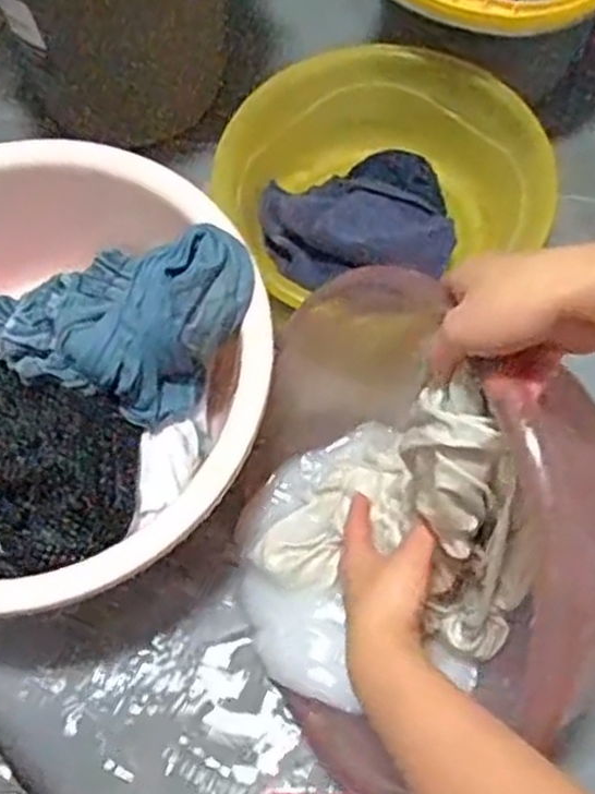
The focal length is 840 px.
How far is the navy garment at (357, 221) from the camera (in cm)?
80.4
